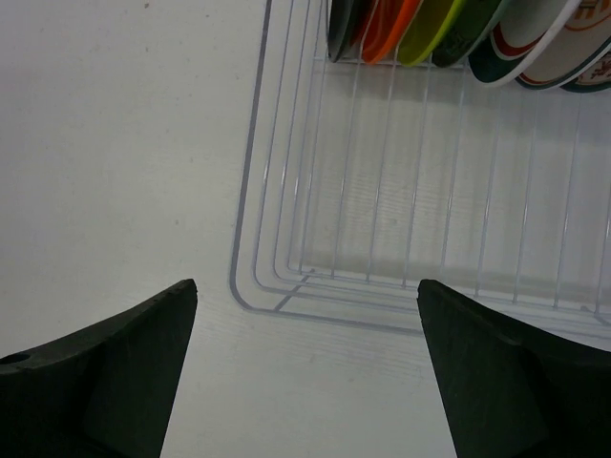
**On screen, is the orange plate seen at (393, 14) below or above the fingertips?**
above

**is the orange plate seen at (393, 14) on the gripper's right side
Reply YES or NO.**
YES

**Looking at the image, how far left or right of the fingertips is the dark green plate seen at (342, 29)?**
1.0 in right

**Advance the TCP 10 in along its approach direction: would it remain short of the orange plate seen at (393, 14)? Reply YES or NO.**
NO

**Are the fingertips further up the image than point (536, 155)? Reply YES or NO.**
NO

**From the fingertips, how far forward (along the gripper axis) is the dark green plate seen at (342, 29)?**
approximately 7.9 in

